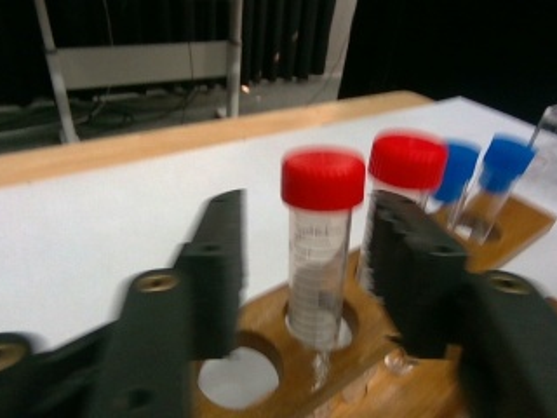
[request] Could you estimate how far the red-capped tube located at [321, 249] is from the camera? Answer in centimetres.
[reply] 9.8 centimetres.
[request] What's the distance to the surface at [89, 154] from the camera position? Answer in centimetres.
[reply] 38.0 centimetres.
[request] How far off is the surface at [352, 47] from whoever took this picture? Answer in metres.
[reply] 1.463 metres.
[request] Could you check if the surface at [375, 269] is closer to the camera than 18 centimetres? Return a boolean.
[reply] True
